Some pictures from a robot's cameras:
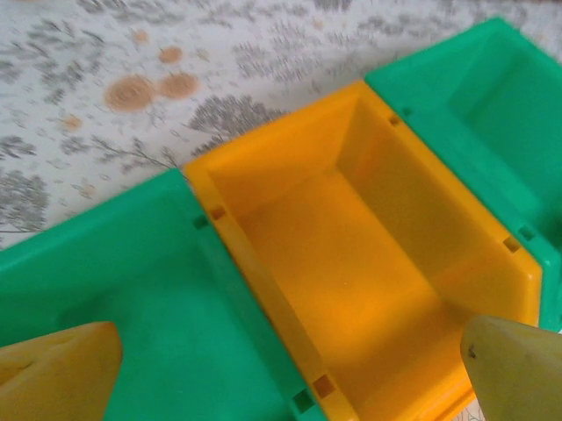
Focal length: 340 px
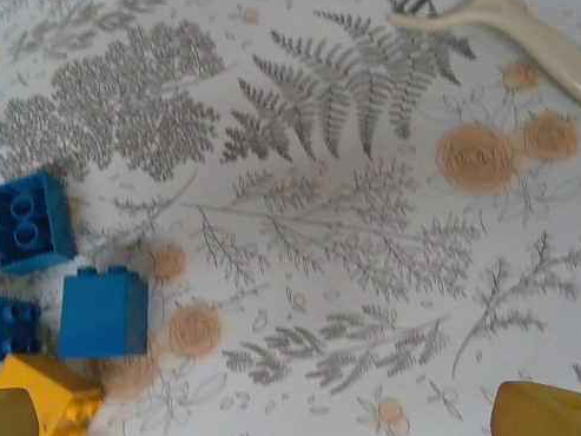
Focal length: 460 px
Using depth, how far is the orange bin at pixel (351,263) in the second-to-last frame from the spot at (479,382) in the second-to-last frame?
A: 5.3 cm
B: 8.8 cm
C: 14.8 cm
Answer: C
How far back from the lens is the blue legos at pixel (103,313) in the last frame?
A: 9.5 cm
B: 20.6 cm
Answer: B
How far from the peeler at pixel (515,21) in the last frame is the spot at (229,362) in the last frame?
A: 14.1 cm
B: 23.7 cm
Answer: B
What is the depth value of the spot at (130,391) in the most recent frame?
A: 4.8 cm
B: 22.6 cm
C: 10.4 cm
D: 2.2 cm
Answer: B
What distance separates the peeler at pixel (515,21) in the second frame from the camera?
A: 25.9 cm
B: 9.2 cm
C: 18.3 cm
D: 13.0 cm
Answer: A
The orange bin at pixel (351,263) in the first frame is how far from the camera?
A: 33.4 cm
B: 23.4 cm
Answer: B
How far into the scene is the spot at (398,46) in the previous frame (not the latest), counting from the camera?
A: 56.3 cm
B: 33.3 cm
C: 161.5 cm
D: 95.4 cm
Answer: B
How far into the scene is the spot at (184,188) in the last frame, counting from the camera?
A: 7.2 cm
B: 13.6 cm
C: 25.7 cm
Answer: C
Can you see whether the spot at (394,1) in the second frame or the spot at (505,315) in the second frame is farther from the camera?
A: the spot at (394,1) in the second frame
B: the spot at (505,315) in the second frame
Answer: A
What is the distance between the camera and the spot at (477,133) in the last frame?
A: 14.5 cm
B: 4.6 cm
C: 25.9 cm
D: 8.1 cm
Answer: C
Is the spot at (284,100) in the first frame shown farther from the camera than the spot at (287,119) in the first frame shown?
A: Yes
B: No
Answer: A
